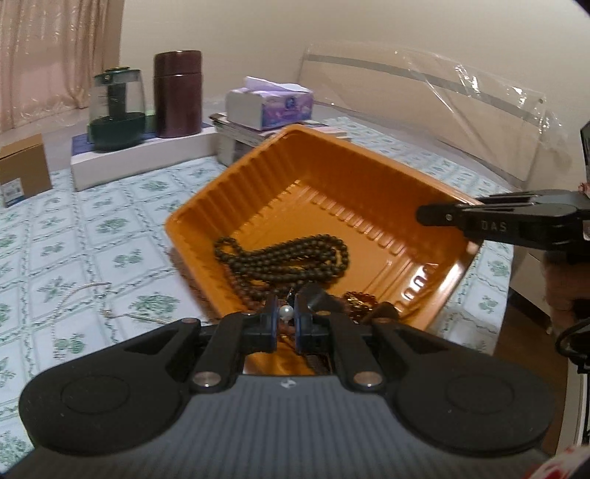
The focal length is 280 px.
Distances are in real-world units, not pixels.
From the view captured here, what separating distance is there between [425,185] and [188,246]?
9.10 inches

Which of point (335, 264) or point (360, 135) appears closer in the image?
point (335, 264)

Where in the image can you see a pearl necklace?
[79, 289]

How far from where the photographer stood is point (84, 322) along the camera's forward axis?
0.656 ft

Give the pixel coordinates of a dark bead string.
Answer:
(295, 254)

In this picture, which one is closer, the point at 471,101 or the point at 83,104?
the point at 471,101

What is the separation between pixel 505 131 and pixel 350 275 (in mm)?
1301

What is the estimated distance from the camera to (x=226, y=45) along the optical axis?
1259 mm

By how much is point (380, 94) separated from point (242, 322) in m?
1.610

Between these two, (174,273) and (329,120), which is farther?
(329,120)

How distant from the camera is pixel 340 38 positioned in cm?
144.1

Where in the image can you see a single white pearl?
(285, 313)

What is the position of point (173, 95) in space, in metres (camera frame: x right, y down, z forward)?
(-0.237, -0.287, 0.484)

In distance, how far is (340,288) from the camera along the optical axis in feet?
0.828

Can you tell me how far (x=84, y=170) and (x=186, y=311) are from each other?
37.7 centimetres

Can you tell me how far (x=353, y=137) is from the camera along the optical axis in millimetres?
902

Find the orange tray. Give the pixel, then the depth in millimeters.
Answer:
(295, 177), 353 millimeters

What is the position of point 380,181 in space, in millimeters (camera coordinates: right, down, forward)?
(91, -51, 259)

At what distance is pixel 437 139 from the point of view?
1209mm

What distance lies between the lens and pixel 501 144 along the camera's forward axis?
3.177ft

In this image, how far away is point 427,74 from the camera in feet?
3.746
